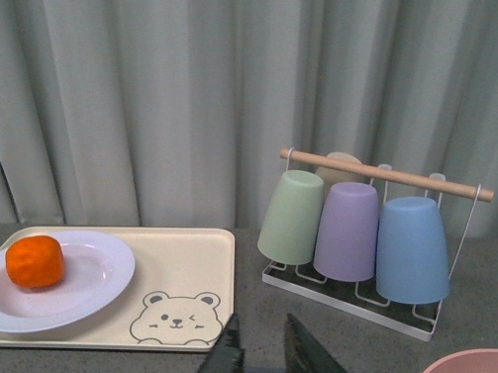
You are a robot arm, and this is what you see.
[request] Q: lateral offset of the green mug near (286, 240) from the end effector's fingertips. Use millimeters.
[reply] Looks like 75 mm right.
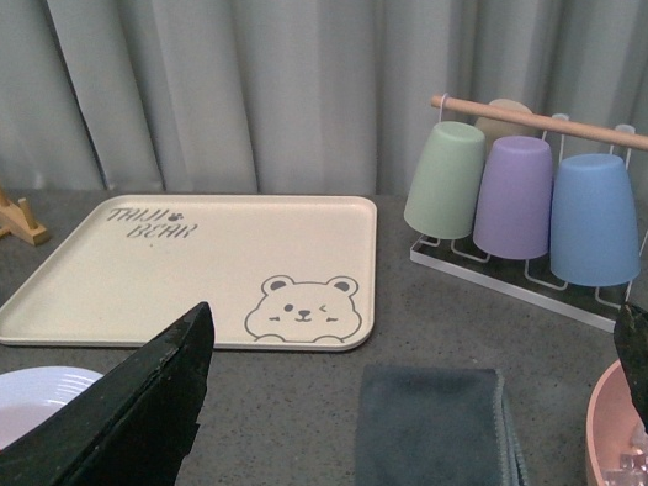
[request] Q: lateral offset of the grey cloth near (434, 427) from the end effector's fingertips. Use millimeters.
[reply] Looks like 44 mm right.
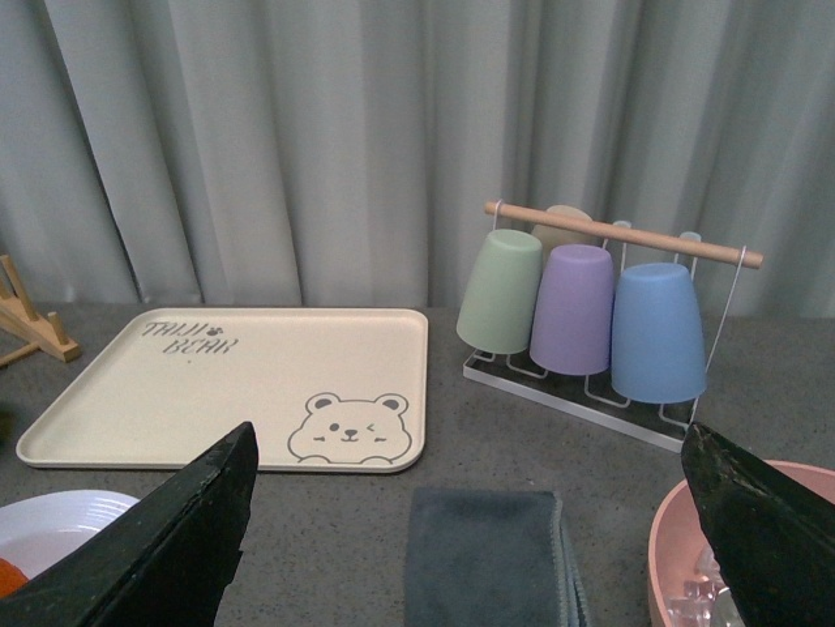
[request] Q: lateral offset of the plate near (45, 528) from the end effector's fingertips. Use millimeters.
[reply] Looks like 292 mm left.
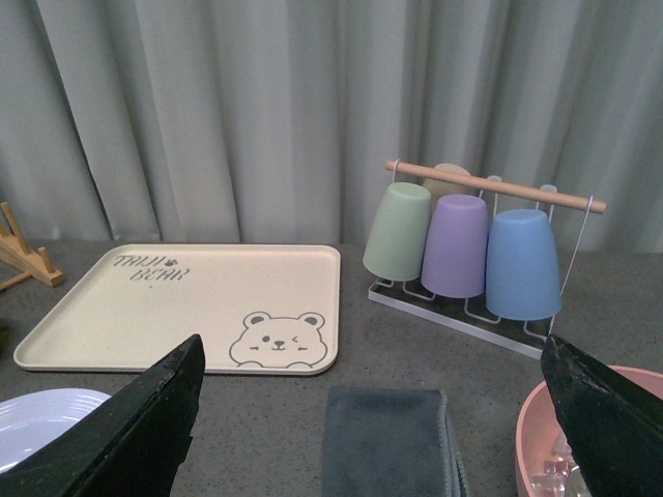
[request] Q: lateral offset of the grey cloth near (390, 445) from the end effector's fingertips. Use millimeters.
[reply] Looks like 44 mm right.
